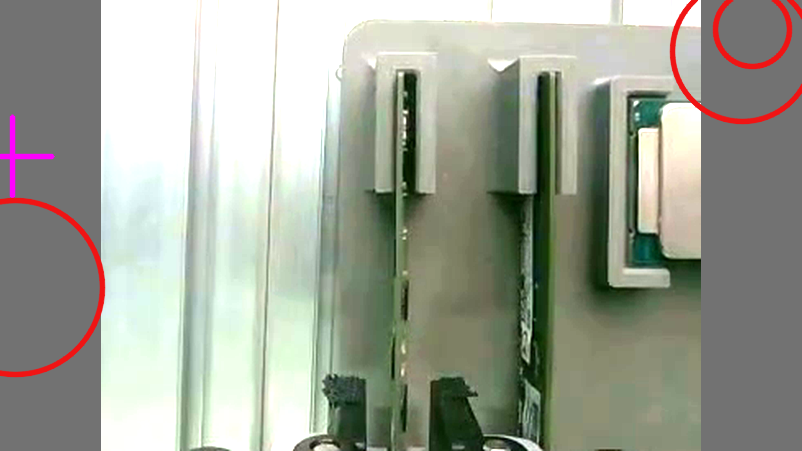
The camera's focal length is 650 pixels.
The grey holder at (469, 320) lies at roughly 18.8 centimetres from the camera.
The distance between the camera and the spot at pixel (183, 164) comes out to 18.7 centimetres.
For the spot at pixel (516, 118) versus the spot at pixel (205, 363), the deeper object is the spot at pixel (205, 363).
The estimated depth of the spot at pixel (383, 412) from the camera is 18.8 centimetres.
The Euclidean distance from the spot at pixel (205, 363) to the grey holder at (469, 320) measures 7.9 centimetres.
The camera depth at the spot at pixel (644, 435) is 19.5 centimetres.
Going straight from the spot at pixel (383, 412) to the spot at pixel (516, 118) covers 9.1 centimetres.
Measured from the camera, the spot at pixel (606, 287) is 19.1 centimetres away.
